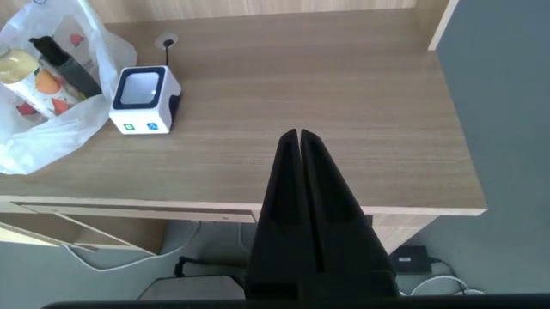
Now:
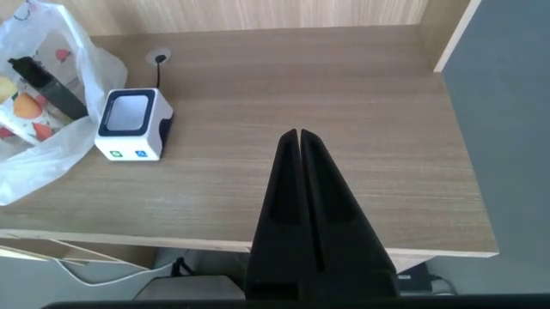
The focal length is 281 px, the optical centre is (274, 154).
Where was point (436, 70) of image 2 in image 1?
[430, 49]
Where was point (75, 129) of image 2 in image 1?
[90, 104]
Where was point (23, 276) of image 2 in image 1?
[35, 262]
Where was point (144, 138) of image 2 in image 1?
[156, 110]
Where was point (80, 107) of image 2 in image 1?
[94, 86]
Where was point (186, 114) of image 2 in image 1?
[193, 92]
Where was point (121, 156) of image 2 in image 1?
[133, 129]
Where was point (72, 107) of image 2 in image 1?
[87, 86]
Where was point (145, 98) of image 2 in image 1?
[156, 75]
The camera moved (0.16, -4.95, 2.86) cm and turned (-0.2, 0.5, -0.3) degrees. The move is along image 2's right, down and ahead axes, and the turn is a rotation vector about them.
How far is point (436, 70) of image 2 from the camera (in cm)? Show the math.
In image 1: (430, 49)
Lens distortion: small
Corrected for the turn = (430, 49) rotated by (0.2, -0.5, 0.3) degrees = (428, 49)
Disparity in y = 49 − 70 = -21 px
Pixels from centre = 49 − 154 = -105 px
Depth = (focal length × move down − pixels from centre × move ahead) ÷ disparity = (281 × (-4.95) − (-105) × 2.86) ÷ (-21) = (-1390.95 − (-300.3)) ÷ (-21) = -1090.65 ÷ (-21) = 51.9 cm
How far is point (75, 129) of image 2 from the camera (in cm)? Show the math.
In image 1: (90, 104)
Lens distortion: small
Corrected for the turn = (90, 104) rotated by (0.2, -0.5, 0.3) degrees = (87, 102)
Disparity in y = 102 − 129 = -27 px
Pixels from centre = 102 − 154 = -52 px
Depth = (focal length × move down − pixels from centre × move ahead) ÷ disparity = (281 × (-4.95) − (-52) × 2.86) ÷ (-27) = (-1390.95 − (-148.72)) ÷ (-27) = -1242.23 ÷ (-27) = 46.0 cm
